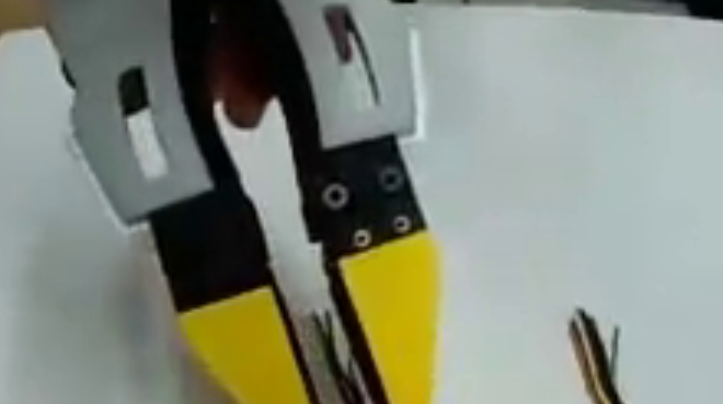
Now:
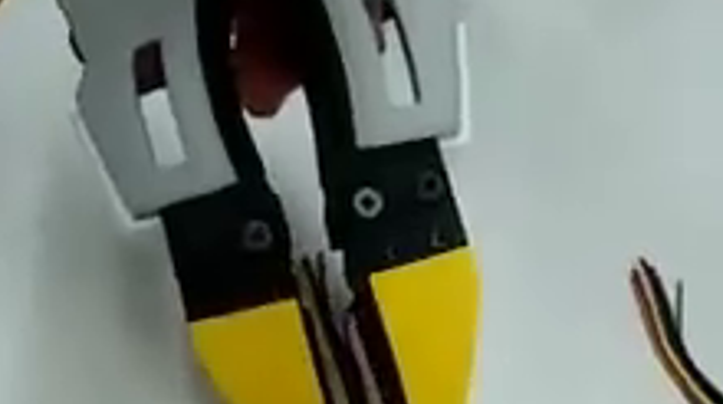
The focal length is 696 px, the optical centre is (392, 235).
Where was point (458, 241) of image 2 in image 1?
moved
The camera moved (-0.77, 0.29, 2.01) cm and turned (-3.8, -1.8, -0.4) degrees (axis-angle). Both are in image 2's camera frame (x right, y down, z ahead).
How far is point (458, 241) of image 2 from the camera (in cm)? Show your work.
In image 1: it moved, so can't triangulate
Estimated depth ≈ 13.0 cm
